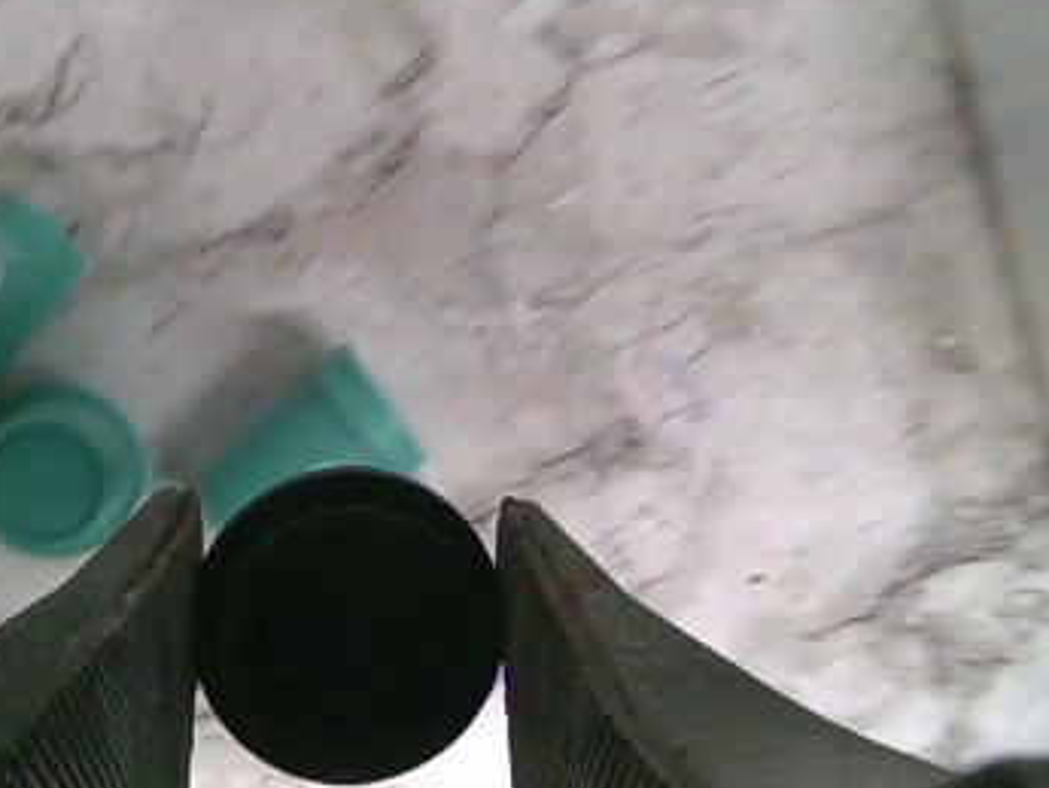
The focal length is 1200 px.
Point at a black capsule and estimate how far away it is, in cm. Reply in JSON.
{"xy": [348, 625], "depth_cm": 13.9}
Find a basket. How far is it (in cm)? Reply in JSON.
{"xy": [1041, 193], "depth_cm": 27.6}
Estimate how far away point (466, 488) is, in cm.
26.9
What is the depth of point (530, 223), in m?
0.276
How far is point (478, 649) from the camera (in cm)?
14.1
